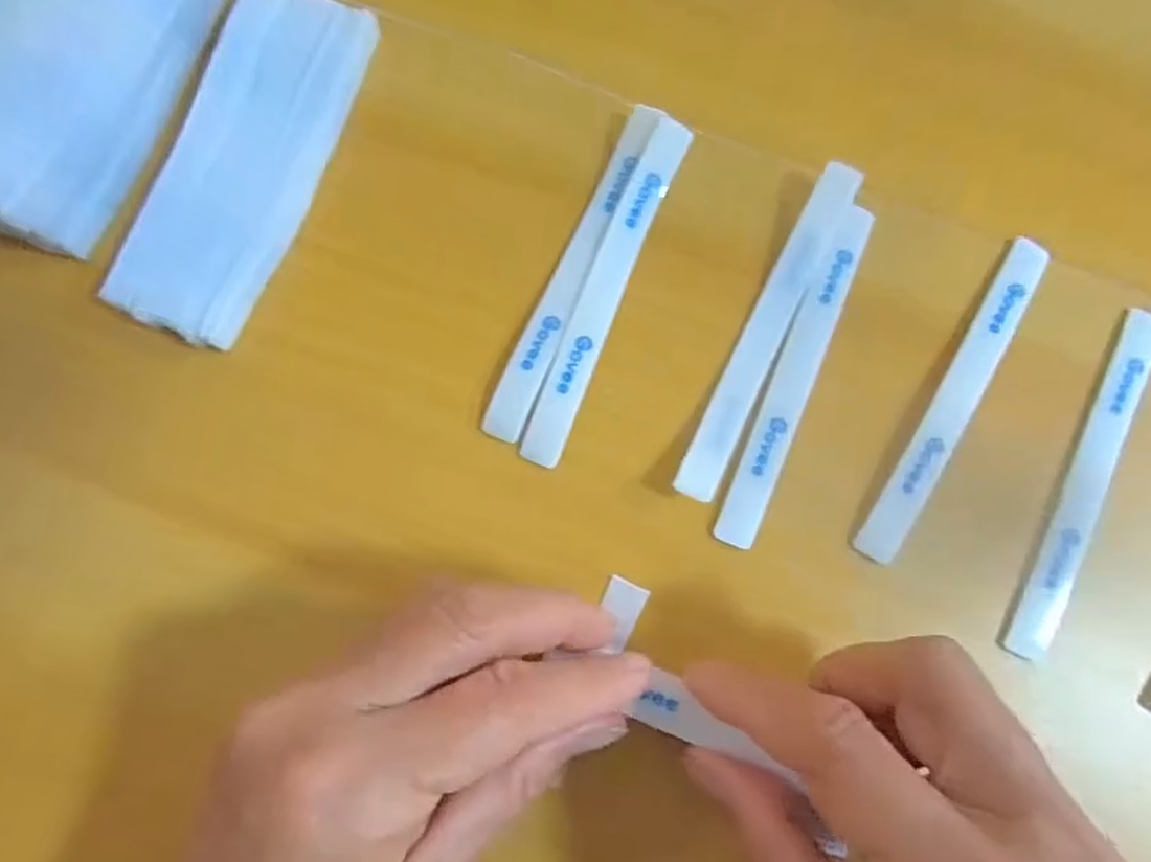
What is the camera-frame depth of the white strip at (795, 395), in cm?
23.1
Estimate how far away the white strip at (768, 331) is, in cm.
23.0
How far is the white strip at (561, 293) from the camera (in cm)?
23.4
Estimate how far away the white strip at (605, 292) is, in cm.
23.4
